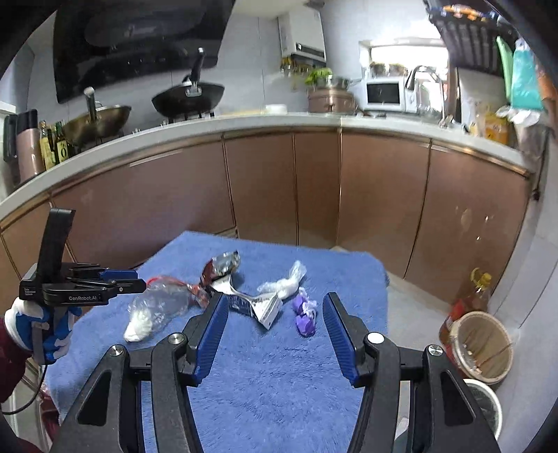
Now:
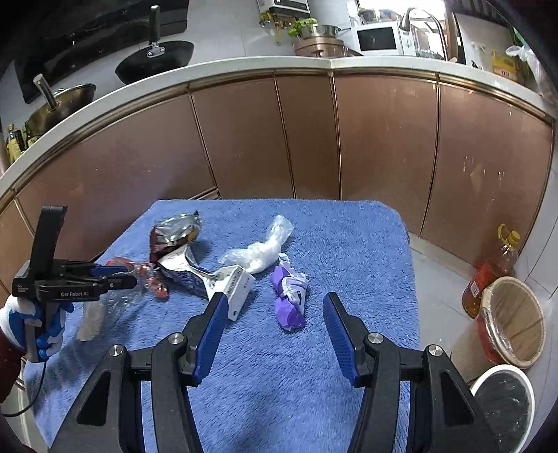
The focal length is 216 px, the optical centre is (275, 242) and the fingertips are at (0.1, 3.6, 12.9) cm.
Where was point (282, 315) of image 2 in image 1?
[302, 325]
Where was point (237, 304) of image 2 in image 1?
[271, 318]
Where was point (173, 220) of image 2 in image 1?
[220, 257]
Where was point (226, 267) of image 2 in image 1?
[265, 294]
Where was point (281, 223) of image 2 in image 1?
[299, 267]
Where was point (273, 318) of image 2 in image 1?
[295, 327]
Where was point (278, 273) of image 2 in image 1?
[299, 300]
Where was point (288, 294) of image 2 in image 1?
[307, 312]
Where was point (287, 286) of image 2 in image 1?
[306, 307]
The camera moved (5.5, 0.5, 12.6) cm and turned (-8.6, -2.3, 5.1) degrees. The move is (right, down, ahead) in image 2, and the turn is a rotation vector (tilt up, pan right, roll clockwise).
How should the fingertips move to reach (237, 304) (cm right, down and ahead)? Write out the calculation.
In image 1: (271, 318)
Lens distortion: small
With the camera's turn undone = (271, 318) rotated by (8.6, 2.3, -5.1) degrees = (285, 283)
Parallax in x = 285 − 237 = 48 px
Pixels from centre = 285 − 275 = 10 px
Depth = (focal length × move right − pixels from centre × move ahead) ÷ parallax = (216 × 5.5 − 10 × 12.6) ÷ 48 = (1188 − 126) ÷ 48 = 1062 ÷ 48 = 22.1 cm
Right of the camera ≈ -4.1 cm
Down from the camera ≈ 6.6 cm
Offset = (right, down, depth) − fingertips = (-4.1, 6.6, 22.1) − (0.1, 3.6, 12.9) = (-4.2, 3.0, 9.2) cm
Between the fingers? no
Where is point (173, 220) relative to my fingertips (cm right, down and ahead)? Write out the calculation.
In image 1: (220, 257)
Lens distortion: too large to triangulate
Depth ≈ 27.0 cm
Right of the camera ≈ -14.0 cm
Down from the camera ≈ -3.0 cm
Offset = (right, down, depth) − fingertips = (-14.0, -3.0, 27.0) − (0.1, 3.6, 12.9) = (-14.1, -6.6, 14.1) cm
Between the fingers? no
